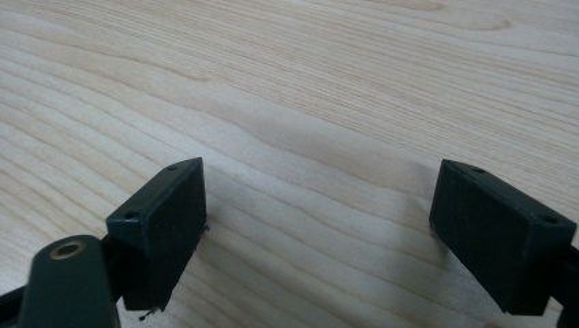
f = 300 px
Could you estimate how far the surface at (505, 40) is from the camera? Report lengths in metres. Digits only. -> 0.145
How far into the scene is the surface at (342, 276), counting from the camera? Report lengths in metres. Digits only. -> 0.093
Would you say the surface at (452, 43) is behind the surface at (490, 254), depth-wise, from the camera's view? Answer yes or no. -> Yes.
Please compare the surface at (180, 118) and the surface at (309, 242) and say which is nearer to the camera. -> surface at (309, 242)
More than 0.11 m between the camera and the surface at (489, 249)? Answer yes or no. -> No.
